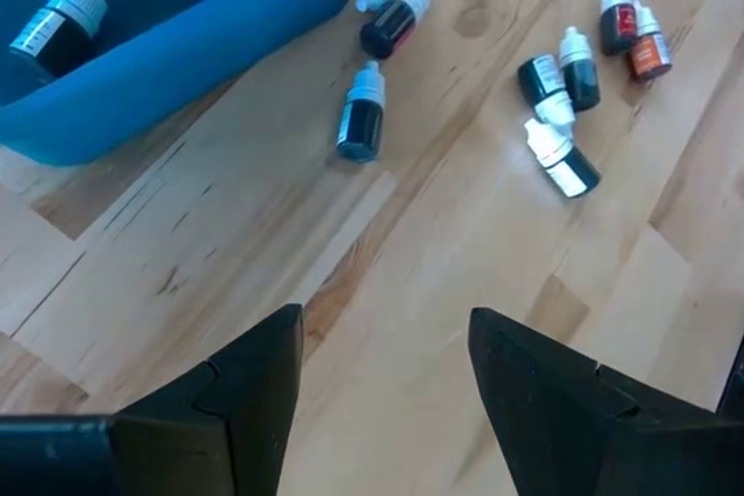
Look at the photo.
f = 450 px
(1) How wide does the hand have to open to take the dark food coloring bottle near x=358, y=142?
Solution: 0.018 m
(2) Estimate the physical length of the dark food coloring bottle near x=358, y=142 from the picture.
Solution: 0.050 m
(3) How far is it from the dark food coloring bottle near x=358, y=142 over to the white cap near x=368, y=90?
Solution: 0.027 m
